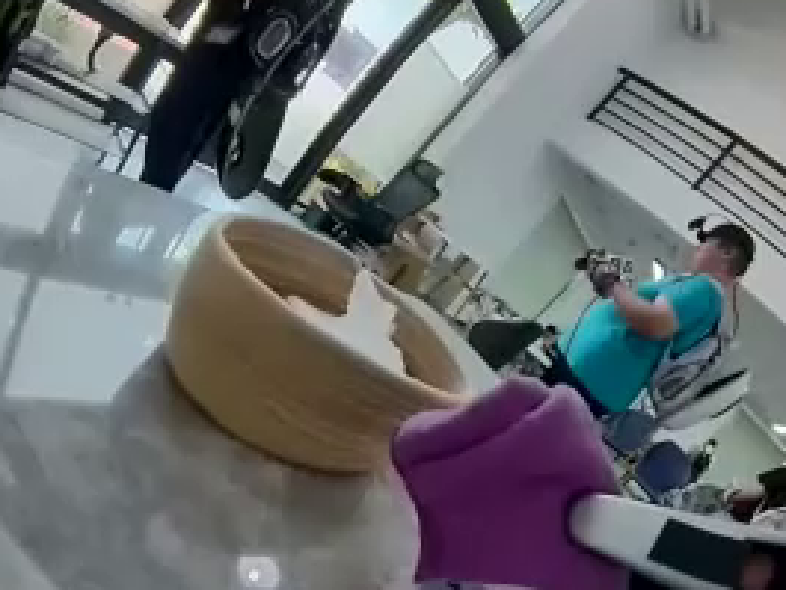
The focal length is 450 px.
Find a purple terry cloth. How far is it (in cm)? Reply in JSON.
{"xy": [496, 466], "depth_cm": 21.0}
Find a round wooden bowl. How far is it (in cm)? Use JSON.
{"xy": [286, 389], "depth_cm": 23.6}
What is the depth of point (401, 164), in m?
4.123
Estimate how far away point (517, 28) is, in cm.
358.9
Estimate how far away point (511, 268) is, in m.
6.105
